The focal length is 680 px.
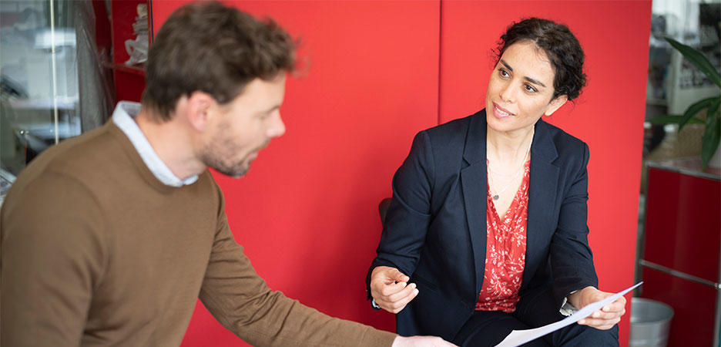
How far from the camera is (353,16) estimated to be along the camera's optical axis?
2340 millimetres

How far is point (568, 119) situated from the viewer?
2.73 m

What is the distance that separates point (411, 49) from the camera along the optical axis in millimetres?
2443

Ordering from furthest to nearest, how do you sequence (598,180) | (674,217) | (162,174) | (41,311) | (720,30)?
(720,30)
(674,217)
(598,180)
(162,174)
(41,311)

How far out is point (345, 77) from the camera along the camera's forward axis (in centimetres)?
237

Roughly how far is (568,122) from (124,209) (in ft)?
6.49

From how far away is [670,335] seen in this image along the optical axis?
11.3 feet

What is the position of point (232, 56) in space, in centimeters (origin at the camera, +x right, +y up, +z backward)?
(-23, 21, -123)

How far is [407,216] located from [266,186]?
1.92 feet

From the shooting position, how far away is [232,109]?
4.17 ft

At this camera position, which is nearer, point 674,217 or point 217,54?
point 217,54

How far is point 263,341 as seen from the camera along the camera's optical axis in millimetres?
1622

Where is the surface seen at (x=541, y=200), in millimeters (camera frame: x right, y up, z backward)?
(546, -80, -2039)

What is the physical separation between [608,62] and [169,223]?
2.05 metres

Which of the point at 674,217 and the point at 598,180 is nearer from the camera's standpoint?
the point at 598,180

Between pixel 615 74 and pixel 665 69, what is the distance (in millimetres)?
1832

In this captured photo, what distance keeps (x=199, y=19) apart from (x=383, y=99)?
1255 millimetres

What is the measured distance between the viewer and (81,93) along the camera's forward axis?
265 cm

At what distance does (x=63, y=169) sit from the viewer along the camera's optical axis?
3.86 ft

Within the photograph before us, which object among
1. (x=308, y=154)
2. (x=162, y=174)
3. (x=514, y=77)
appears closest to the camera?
(x=162, y=174)

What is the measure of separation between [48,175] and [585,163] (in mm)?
1587

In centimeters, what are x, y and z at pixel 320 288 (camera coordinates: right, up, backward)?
(-15, -43, -250)
